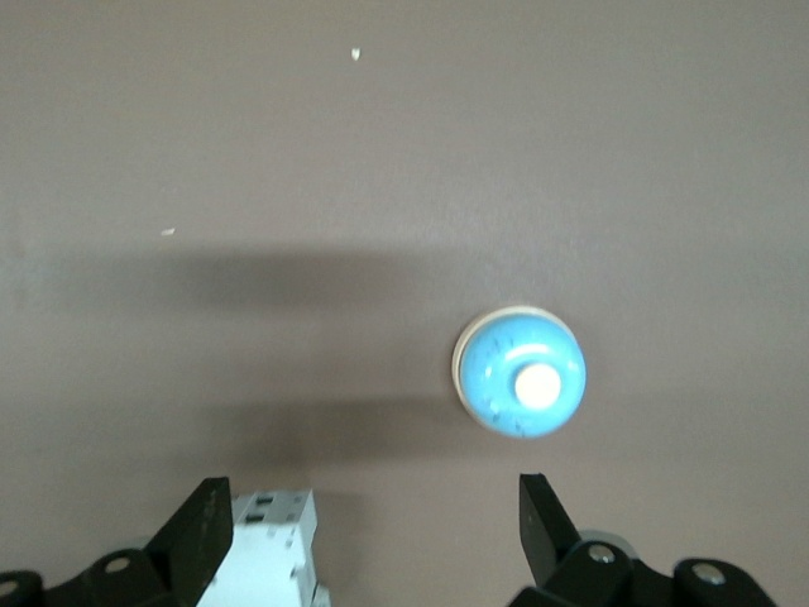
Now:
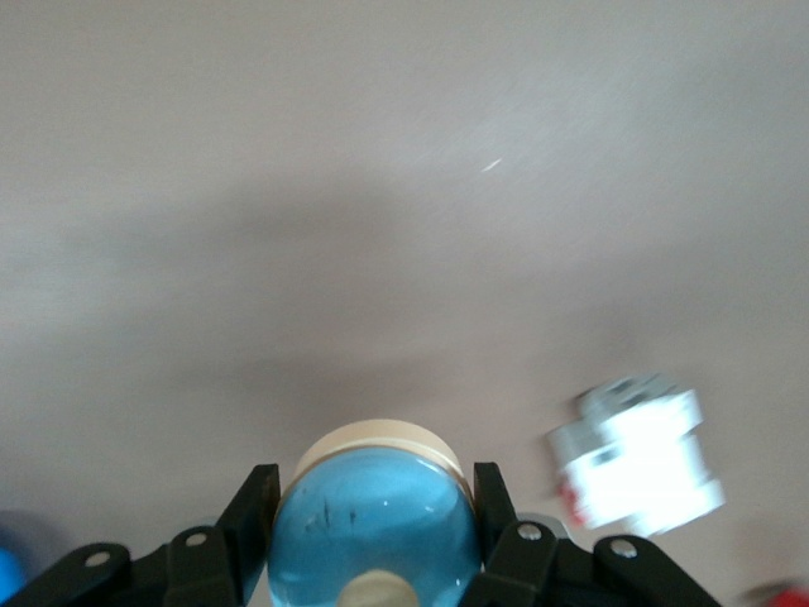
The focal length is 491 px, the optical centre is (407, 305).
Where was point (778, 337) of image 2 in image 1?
[443, 484]
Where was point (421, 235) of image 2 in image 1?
[78, 283]
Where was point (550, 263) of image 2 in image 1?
[209, 346]
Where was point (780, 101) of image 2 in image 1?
[466, 239]
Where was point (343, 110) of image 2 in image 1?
[21, 137]
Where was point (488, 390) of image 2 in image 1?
[119, 468]
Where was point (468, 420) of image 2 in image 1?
[91, 497]
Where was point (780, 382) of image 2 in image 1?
[442, 535]
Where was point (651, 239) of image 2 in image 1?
[320, 346]
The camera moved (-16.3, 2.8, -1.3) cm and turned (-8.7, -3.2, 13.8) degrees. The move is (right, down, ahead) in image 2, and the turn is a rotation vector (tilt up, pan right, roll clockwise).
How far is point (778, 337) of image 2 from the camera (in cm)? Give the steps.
Same point in image 1: (443, 484)
Lens distortion: small
Without the rotation = (443, 484) rotated by (8.7, 3.2, -13.8) degrees = (500, 389)
Disparity in x = 500 − 778 = -278 px
Pixels from centre = 500 − 407 = 93 px
Depth = (focal length × move right − pixels from centre × move ahead) ÷ disparity = (491 × (-16.3) − 93 × (-1.3)) ÷ (-278) = (-8003.3 − (-120.9)) ÷ (-278) = -7882.4 ÷ (-278) = 28.4 cm
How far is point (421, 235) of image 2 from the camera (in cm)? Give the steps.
Same point in image 1: (78, 283)
Lens distortion: small
Without the rotation = (78, 283) rotated by (8.7, 3.2, -13.8) degrees = (110, 284)
Disparity in x = 110 − 421 = -311 px
Pixels from centre = 110 − 407 = -297 px
Depth = (focal length × move right − pixels from centre × move ahead) ÷ disparity = (491 × (-16.3) − (-297) × (-1.3)) ÷ (-311) = (-8003.3 − 386.1) ÷ (-311) = -8389.4 ÷ (-311) = 27.0 cm
